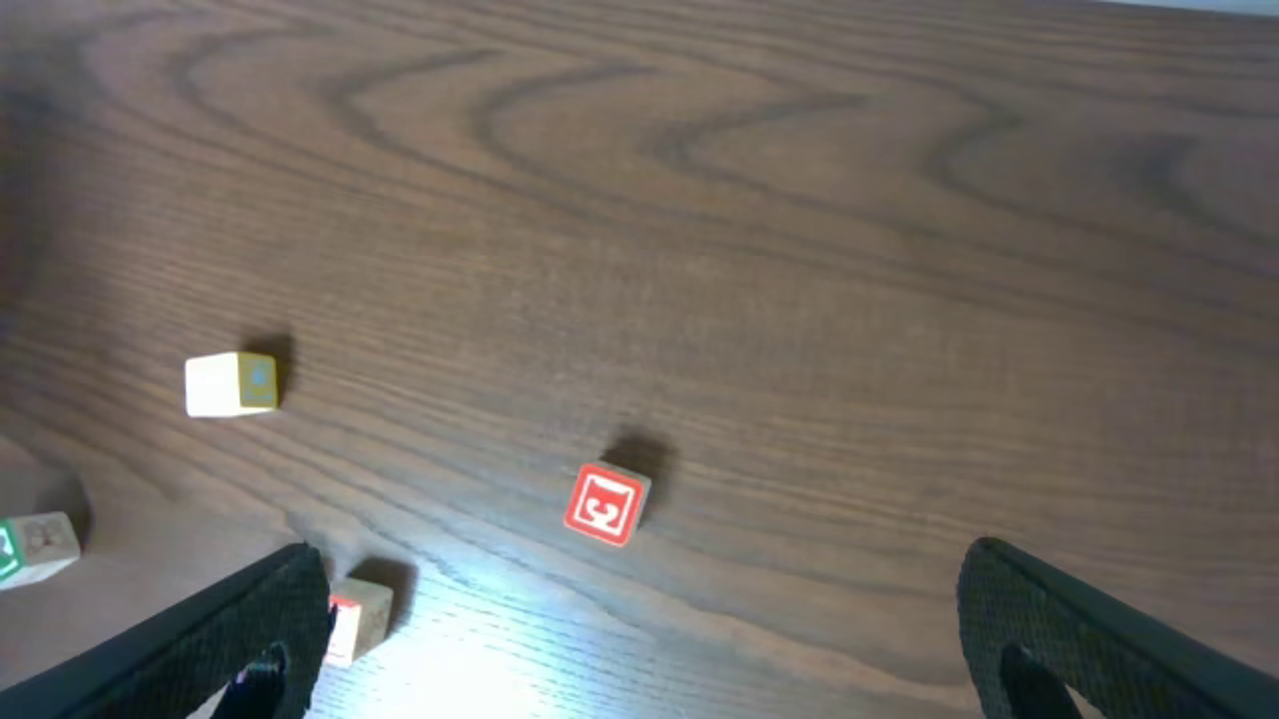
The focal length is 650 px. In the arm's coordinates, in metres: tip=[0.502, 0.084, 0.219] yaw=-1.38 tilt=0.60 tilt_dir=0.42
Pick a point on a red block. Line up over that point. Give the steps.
Red block: pixel (610, 490)
Spot straight below the gripper: (706, 497)
Error right in the picture ≈ -0.042 m
Error up in the picture ≈ 0.004 m
Picture right, in the arm's axes = (cos(yaw), sin(yaw)) = (cos(-1.38), sin(-1.38)) = (0.190, -0.982)
Picture up, in the arm's axes = (-sin(yaw), cos(yaw)) = (0.982, 0.190)
Move = error right · picture right + error up · picture up = -0.042 · (0.190, -0.982) + 0.004 · (0.982, 0.190) = (-0.004, 0.042) m
Target = tip + move = (0.502, 0.084) + (-0.004, 0.042) = (0.498, 0.126) m
Length of the move = √((-0.004)² + 0.042²) = 0.042 m
Lined up before moving (within 0.02 m)? 0.042 ≥ 0.02, so no
